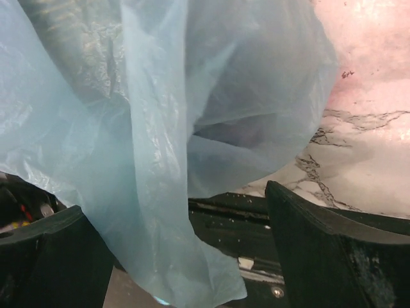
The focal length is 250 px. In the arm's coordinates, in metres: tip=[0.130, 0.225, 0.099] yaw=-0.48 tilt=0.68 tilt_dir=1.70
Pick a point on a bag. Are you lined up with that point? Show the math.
Bag: at (148, 161)
Where the gripper would land if lowered straight down: (234, 154)
Error right in the picture ≈ -0.009 m
Error up in the picture ≈ 0.027 m, ignoring height (the point only appears below the landing spot because of the viewpoint)
Picture right, in the arm's axes = (cos(yaw), sin(yaw)) = (cos(-0.48), sin(-0.48)) = (0.887, -0.462)
Picture up, in the arm's axes = (-sin(yaw), cos(yaw)) = (0.462, 0.887)
Move = error right · picture right + error up · picture up = -0.009 · (0.887, -0.462) + 0.027 · (0.462, 0.887) = (0.004, 0.028) m
Goal = tip + move = (0.130, 0.225) + (0.004, 0.028) = (0.134, 0.253) m
Distance to move = √(0.004² + 0.028²) = 0.028 m
Lined up (within 0.02 m)? 0.028 ≥ 0.02, so no
